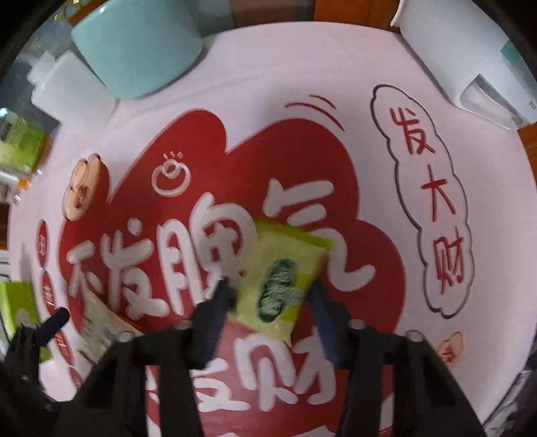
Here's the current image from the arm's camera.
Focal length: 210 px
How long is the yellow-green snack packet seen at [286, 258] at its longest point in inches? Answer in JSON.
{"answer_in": 2.5}
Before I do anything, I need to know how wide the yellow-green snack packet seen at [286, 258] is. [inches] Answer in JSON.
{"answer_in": 1.4}
